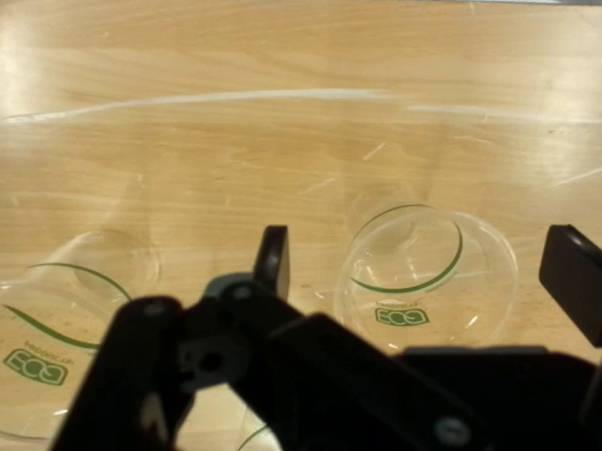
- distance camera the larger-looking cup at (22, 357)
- The range from the camera to the larger-looking cup at (22, 357) is 14.0 inches.
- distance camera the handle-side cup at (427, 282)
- The range from the camera to the handle-side cup at (427, 282) is 13.7 inches.
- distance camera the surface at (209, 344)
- The range from the camera to the surface at (209, 344) is 4.1 inches.
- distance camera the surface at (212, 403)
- The range from the camera to the surface at (212, 403) is 15.0 inches.
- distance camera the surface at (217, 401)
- The range from the camera to the surface at (217, 401) is 15.0 inches.
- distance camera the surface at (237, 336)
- The range from the camera to the surface at (237, 336) is 4.1 inches.
